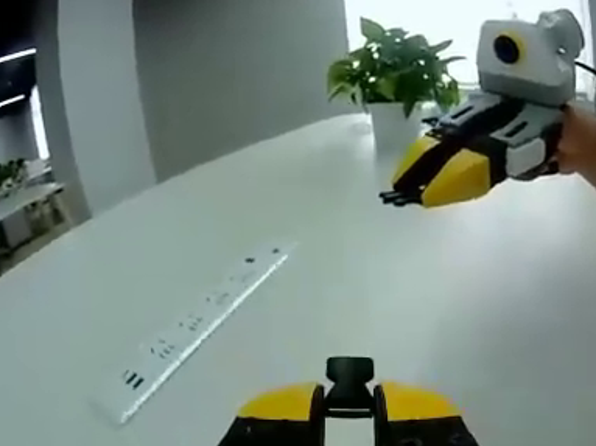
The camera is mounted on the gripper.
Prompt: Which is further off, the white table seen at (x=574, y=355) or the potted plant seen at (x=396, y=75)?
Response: the potted plant

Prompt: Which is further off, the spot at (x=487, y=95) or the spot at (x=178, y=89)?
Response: the spot at (x=178, y=89)

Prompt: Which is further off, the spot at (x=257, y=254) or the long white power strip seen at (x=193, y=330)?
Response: the spot at (x=257, y=254)

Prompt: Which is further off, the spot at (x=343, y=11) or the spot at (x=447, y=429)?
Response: the spot at (x=343, y=11)

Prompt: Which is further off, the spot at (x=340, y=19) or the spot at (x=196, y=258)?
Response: the spot at (x=340, y=19)

